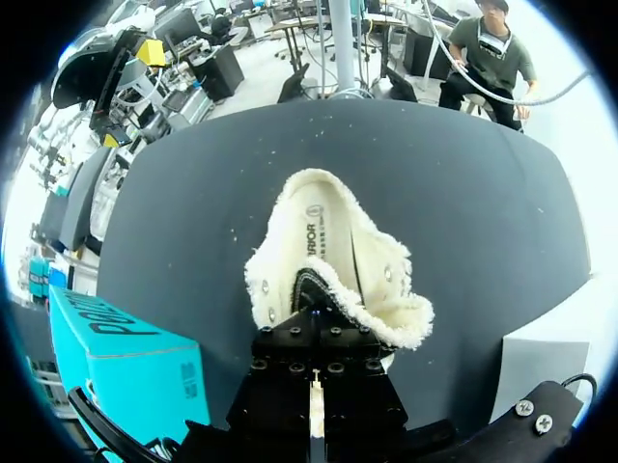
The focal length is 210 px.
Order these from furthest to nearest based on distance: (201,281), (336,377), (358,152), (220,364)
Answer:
(358,152), (201,281), (220,364), (336,377)

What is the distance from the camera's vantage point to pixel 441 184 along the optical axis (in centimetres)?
22.0

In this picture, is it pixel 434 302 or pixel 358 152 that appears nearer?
pixel 434 302

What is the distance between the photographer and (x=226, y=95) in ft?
5.209

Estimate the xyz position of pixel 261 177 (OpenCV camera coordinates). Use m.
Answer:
(-0.071, -0.079, 0.259)

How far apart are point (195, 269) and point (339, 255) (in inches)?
7.45

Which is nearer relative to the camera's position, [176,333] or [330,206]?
[330,206]

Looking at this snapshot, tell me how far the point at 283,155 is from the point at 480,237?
11.13 inches

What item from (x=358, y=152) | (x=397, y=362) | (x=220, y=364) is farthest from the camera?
(x=358, y=152)

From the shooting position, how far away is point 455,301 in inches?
6.93

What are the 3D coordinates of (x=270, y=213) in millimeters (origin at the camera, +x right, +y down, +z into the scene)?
(-52, -28, 239)

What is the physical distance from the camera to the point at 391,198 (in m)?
0.224

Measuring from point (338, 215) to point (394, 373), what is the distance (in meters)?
0.172

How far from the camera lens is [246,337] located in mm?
197

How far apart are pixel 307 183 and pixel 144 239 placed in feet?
1.012

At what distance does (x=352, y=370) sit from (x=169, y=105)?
81.31 inches

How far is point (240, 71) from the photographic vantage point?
161.2 centimetres

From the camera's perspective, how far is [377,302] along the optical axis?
13.6 cm

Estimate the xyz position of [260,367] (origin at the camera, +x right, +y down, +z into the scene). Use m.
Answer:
(-0.021, 0.052, 0.067)

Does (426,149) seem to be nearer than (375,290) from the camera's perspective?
No

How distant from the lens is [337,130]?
26.8 centimetres

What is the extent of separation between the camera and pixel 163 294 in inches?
8.98

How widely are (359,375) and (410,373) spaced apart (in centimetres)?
15.7
